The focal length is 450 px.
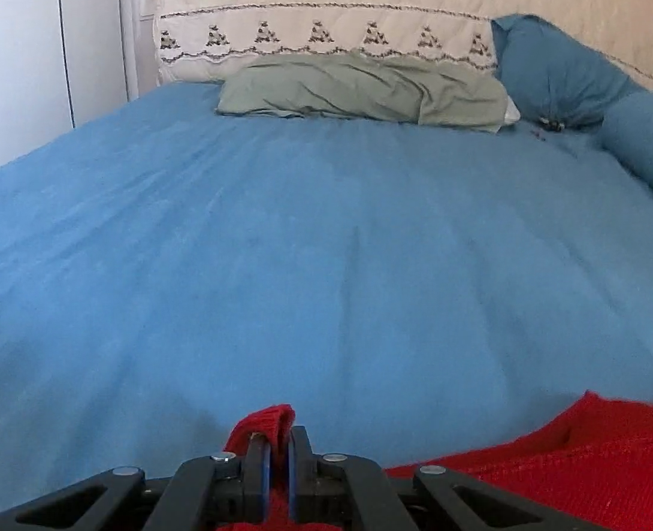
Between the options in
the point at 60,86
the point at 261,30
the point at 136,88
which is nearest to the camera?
the point at 60,86

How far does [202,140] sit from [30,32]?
64.8 centimetres

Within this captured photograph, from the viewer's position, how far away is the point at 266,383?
0.717 ft

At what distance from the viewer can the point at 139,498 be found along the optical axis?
8.0 centimetres

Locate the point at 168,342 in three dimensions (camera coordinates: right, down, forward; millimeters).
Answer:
(-91, 43, 241)

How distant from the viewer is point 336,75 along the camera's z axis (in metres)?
0.871

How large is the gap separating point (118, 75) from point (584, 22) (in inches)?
57.76

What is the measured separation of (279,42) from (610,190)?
0.942m

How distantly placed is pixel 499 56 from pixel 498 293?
1063 millimetres

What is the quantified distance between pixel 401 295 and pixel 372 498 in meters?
0.228

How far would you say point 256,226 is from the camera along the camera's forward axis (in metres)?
0.384

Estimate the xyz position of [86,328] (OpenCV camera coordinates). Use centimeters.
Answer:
(-14.9, 3.5, 24.6)

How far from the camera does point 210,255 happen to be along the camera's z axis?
0.334 m

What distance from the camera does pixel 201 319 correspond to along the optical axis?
262 millimetres

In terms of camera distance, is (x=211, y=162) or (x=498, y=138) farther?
(x=498, y=138)

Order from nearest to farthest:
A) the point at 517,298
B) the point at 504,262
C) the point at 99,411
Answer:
the point at 99,411
the point at 517,298
the point at 504,262

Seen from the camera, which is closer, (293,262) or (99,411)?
(99,411)

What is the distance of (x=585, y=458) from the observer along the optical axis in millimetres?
158

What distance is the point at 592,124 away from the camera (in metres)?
0.971

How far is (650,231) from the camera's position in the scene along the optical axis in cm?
46.1

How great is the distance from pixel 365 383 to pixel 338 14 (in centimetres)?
117.8

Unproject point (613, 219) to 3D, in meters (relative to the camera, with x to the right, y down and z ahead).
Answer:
(0.367, -0.074, 0.482)

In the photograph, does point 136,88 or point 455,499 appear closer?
point 455,499
